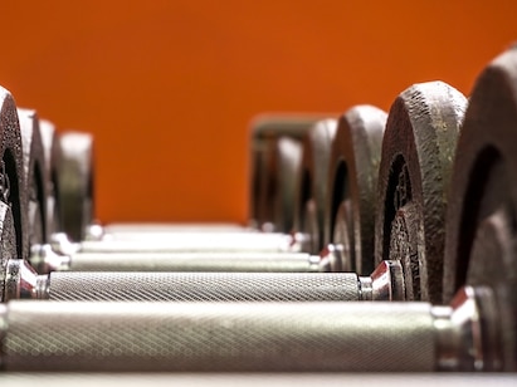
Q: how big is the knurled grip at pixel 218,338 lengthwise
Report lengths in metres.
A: 0.124
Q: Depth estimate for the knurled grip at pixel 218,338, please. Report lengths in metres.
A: 0.496
